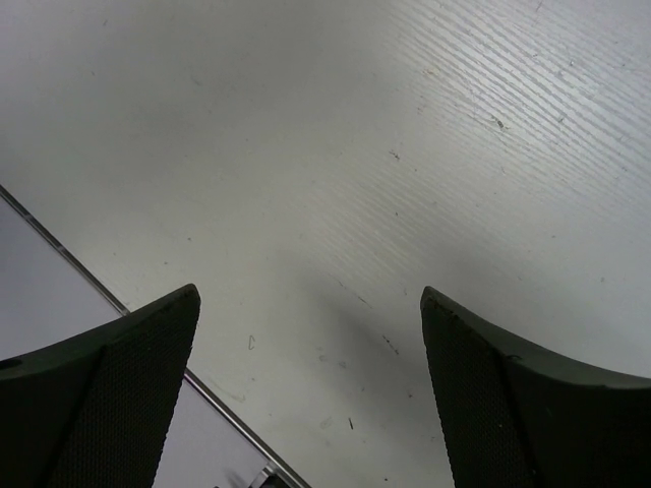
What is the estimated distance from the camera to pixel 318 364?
0.296 meters

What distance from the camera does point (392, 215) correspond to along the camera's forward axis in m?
0.257

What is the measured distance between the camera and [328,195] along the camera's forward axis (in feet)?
0.889

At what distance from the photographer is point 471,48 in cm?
22.4

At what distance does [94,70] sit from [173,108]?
0.091m

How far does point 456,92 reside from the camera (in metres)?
0.230

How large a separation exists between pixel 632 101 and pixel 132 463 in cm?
26.2

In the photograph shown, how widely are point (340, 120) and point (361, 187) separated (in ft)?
0.150

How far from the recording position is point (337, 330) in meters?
0.285

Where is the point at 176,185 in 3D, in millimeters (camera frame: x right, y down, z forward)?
(-120, -52, 318)

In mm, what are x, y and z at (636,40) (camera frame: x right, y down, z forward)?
(154, -104, 196)

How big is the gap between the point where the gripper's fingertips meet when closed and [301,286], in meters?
0.142

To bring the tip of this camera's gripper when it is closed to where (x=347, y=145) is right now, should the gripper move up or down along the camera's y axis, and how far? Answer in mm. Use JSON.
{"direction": "up", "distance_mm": 85}

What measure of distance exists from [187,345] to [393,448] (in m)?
0.209

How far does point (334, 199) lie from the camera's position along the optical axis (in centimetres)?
27.0

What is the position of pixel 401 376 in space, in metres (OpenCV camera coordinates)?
(0.052, 0.087, 0.273)

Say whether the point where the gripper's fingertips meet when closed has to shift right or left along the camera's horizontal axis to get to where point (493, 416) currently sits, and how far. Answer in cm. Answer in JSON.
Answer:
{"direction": "right", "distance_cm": 4.2}

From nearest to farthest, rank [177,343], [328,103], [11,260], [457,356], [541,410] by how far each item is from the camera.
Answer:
[541,410]
[457,356]
[177,343]
[328,103]
[11,260]

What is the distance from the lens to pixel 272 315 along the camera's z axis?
0.998 ft

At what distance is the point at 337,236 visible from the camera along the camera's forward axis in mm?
273

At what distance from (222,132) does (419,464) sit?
27.8 centimetres

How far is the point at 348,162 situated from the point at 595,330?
6.97 inches

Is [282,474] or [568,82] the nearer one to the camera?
[568,82]

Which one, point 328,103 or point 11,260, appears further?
point 11,260

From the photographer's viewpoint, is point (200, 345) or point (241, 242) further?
point (200, 345)

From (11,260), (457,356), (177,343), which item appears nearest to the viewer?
(457,356)

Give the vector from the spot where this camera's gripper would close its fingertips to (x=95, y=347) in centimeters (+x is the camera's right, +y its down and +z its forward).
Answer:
(-4.5, 0.5, -6.2)
